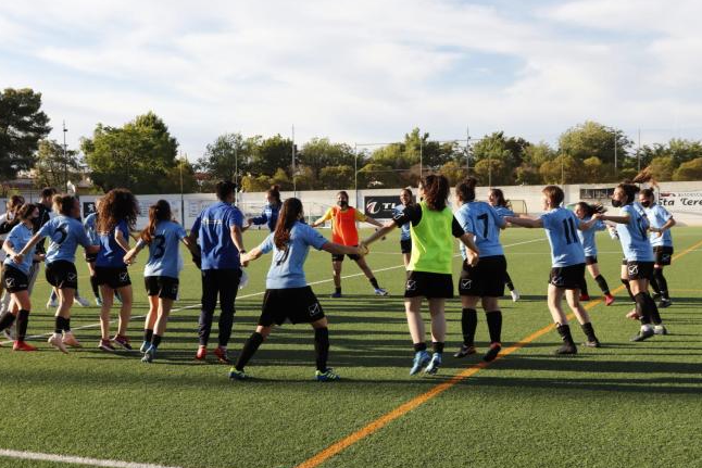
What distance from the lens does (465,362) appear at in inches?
304

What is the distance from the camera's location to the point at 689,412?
572 cm

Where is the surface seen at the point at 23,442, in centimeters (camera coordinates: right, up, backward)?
(-223, -142, -512)

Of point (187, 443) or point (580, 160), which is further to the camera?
point (580, 160)

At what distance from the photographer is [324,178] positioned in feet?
182

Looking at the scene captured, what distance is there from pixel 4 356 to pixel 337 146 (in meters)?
62.3

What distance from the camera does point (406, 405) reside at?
6.00 metres

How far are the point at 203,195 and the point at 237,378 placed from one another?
4908 cm

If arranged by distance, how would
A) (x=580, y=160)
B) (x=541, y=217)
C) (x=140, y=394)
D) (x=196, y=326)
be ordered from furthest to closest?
(x=580, y=160)
(x=196, y=326)
(x=541, y=217)
(x=140, y=394)

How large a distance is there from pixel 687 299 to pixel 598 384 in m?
6.93

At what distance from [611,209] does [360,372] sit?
37145mm

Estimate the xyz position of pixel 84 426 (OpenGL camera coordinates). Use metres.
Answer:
(-1.95, -1.40, -5.51)

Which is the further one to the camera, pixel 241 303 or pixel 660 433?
pixel 241 303

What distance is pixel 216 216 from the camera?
785 centimetres

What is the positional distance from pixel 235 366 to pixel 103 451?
217 cm

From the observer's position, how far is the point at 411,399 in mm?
6210

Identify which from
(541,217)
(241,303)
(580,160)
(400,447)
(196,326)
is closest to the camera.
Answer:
(400,447)

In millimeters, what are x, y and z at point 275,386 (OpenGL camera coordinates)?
(-668, -1344, -6698)

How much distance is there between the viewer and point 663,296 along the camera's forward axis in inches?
467

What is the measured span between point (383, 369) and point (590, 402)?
2.07m

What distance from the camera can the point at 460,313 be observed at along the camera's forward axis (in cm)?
1136

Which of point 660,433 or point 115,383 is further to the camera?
point 115,383

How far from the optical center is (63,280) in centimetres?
830
